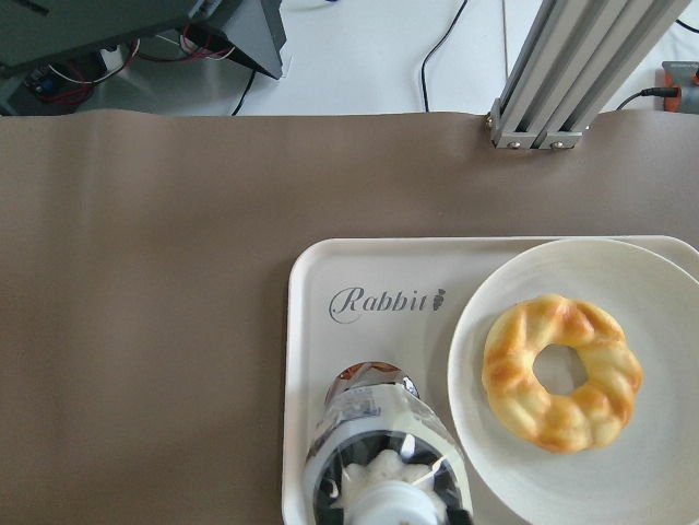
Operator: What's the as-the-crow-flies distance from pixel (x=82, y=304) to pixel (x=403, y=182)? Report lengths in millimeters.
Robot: 272 millimetres
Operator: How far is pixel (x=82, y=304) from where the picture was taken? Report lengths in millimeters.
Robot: 398 millimetres
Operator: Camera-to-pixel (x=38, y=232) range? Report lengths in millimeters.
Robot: 412 millimetres
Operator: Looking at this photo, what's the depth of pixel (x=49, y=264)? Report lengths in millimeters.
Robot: 406 millimetres
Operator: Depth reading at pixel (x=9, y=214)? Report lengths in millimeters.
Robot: 417 millimetres
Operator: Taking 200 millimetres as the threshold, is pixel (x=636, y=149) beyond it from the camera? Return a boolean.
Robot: true
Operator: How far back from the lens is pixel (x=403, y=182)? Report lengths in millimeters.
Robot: 405 millimetres
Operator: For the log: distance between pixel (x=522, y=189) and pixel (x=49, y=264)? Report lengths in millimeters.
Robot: 382 millimetres
